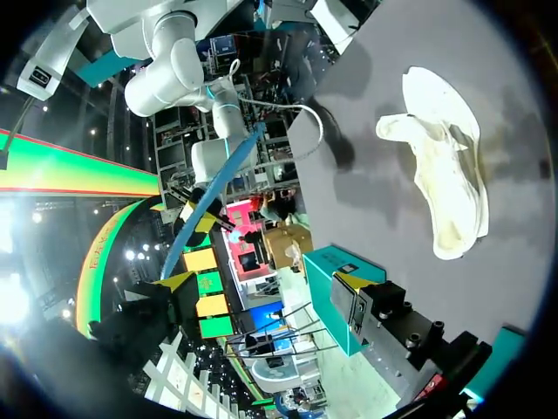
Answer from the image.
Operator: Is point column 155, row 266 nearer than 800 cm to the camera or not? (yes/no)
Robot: Yes
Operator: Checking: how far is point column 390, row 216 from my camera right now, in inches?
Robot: About 15.3 in
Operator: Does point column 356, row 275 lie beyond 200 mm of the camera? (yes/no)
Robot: Yes
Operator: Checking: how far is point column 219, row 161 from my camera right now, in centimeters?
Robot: About 43.7 cm
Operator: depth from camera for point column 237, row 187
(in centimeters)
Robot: About 249.6 cm
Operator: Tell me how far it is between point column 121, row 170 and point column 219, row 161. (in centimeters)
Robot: About 502.5 cm
